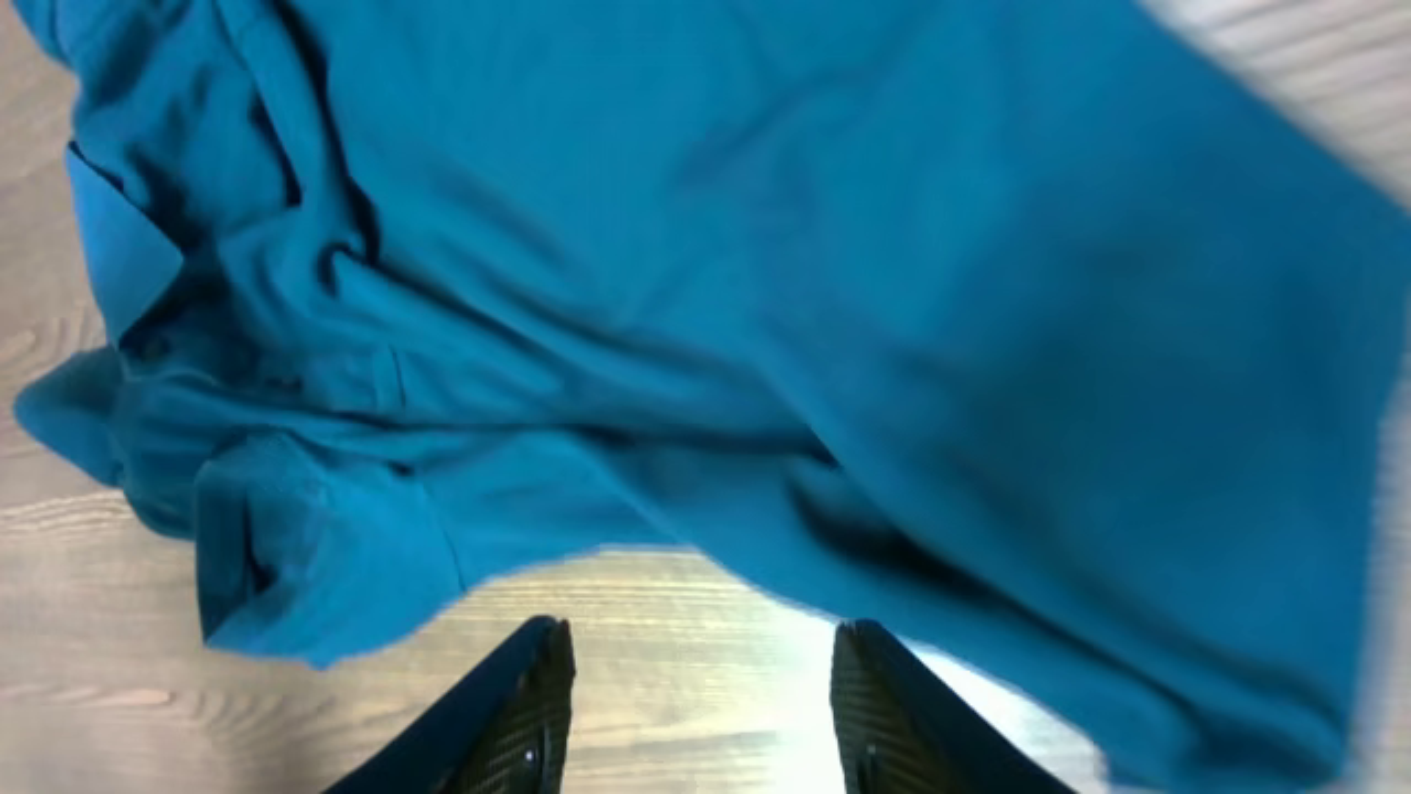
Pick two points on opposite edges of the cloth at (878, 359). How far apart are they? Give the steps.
Physical size ≈ 54.0 cm
Endpoints: (87, 254), (1376, 426)
Size in the image = √((1376 − 87)² + (426 − 254)²) = 1300 px
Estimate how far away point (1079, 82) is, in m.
0.229
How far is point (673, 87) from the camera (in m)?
0.280
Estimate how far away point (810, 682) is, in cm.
32.6
